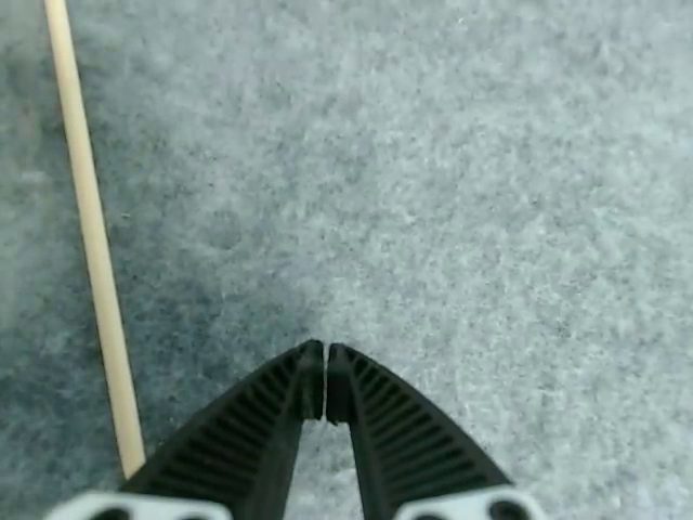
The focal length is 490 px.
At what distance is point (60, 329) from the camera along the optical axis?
13.3cm

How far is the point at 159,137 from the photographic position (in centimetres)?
15.0

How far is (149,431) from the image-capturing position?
5.10 inches

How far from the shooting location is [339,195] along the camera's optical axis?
0.15 m

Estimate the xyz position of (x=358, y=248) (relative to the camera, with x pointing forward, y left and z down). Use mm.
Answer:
(150, 1, -4)

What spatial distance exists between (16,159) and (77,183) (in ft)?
0.06

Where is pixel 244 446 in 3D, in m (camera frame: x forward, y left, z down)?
(0.088, 0.021, 0.033)

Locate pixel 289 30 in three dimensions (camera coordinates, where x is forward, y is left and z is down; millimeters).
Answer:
(165, 24, -77)

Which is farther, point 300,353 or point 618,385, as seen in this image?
point 618,385

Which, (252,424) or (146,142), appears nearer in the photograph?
(252,424)

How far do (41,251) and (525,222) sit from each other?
0.476ft

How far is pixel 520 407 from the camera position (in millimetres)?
145

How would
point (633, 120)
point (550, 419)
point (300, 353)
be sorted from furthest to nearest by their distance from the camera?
point (633, 120) → point (550, 419) → point (300, 353)

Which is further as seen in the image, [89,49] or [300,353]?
[89,49]

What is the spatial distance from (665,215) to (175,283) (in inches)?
6.33

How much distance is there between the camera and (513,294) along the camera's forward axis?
0.15m

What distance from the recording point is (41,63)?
150 millimetres

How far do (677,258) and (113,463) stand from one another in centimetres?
18.2

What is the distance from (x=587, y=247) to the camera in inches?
6.31

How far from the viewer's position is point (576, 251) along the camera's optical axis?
159 millimetres

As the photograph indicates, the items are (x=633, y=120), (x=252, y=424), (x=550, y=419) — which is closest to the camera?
(x=252, y=424)

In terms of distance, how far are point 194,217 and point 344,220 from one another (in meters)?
0.04

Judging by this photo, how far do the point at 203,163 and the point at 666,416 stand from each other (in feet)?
0.53
